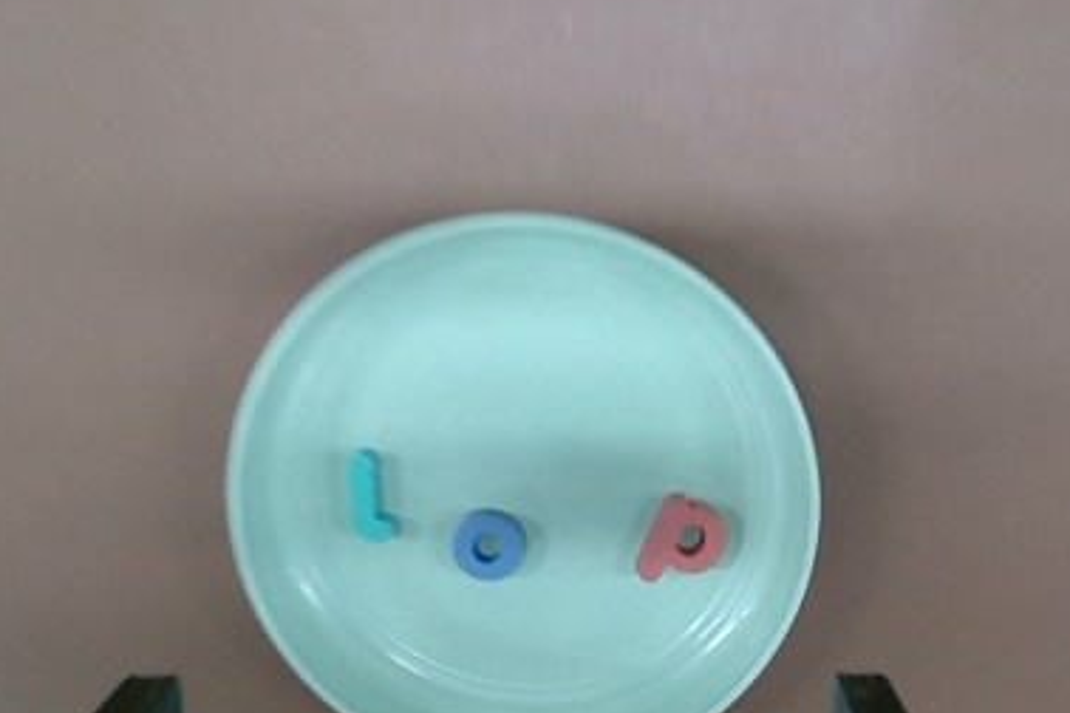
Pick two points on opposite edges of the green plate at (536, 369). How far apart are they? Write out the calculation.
Physical size ≈ 19.7 cm
Edges: (230, 496), (819, 496)
Apparent size = 819 - 230 = 589 px
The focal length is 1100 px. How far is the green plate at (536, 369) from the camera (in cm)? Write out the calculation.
Depth = focal length * physical size / apparent size = 1100 * 19.7 / 589 = 36.8 cm
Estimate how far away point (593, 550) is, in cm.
39.0
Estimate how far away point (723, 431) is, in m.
0.38
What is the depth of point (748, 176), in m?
0.37
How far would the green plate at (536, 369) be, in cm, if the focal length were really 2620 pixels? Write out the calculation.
Depth = focal length * physical size / apparent size = 2620 * 19.7 / 589 = 87.6 cm
